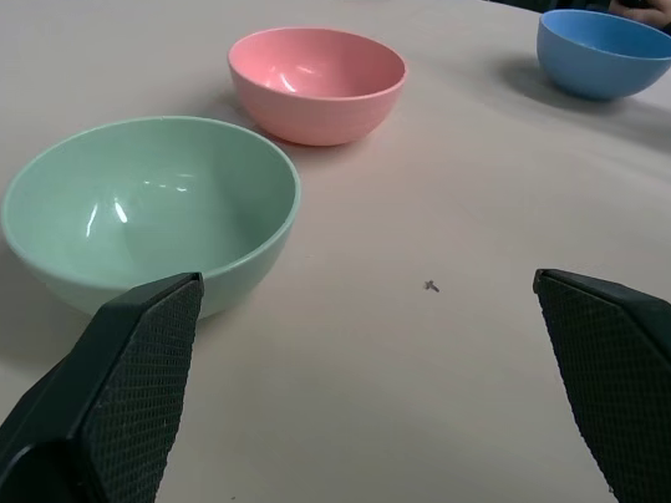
<question>How far apart, point to point, are the green bowl at (151, 212) and the spot at (394, 320)? Give it in centimetres. Round it. Format: JSON</question>
<answer>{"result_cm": 14}</answer>
<question>How far apart, point to point, are the spot at (313, 335) and the spot at (136, 394)? Give it in centimetres. Round it. Format: JSON</question>
<answer>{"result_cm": 17}</answer>
<question>How far apart, point to point, are the spot at (71, 255) and the spot at (11, 216)? Give it in centimetres. Round it. Format: JSON</question>
<answer>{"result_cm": 4}</answer>
<question>How far apart, point to point, are the spot at (264, 87) and the spot at (631, 291)? Give it in centimetres. Round it. Format: JSON</question>
<answer>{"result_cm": 27}</answer>
<question>Along the viewing direction, how far away is the green bowl at (151, 212)? Give it in centimetres. Round it. Format: JSON</question>
<answer>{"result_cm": 27}</answer>
<question>Please tell me the depth of the spot at (313, 335) as seen from the camera. Give it in centimetres. Round it. Format: JSON</question>
<answer>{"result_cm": 23}</answer>
<question>Does the spot at (71, 255) or the spot at (264, 87) sit farther from the camera? Format: JSON</question>
<answer>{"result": "spot at (264, 87)"}</answer>
<question>How far does the spot at (394, 320) lie from the point of view of this shot? Give it in centimetres. Round it. Format: JSON</question>
<answer>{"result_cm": 24}</answer>
